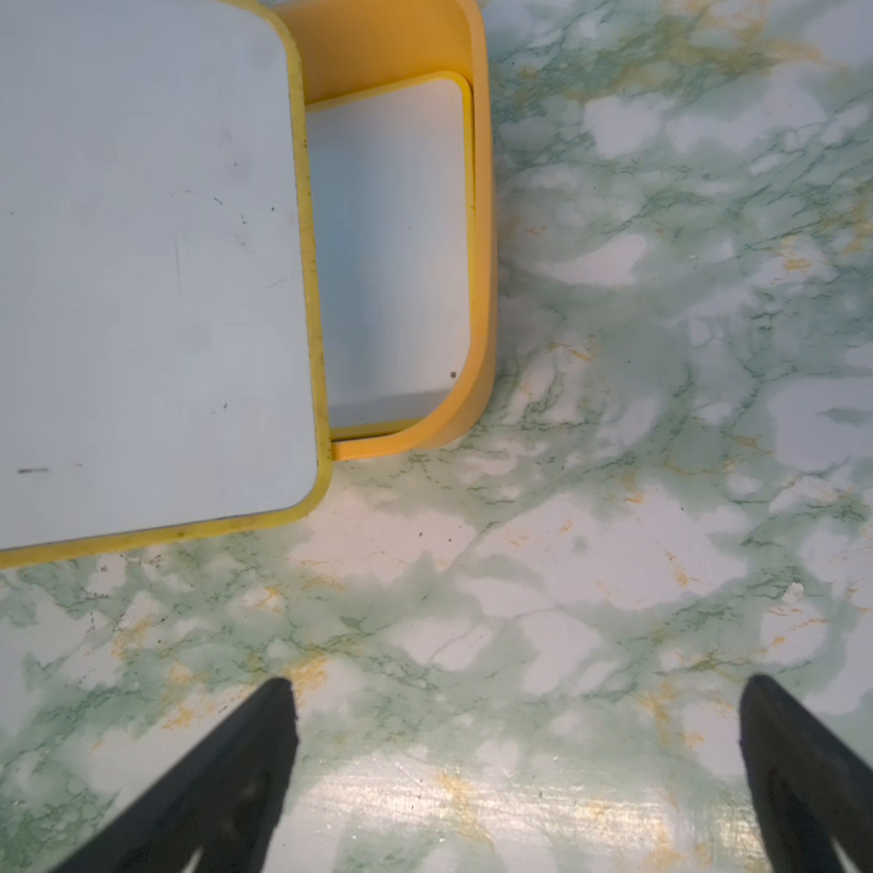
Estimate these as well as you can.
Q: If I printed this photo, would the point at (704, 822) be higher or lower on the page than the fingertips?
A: lower
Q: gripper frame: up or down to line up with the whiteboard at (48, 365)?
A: up
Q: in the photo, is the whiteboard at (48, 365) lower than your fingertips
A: no
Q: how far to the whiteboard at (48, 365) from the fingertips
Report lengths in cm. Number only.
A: 20.1
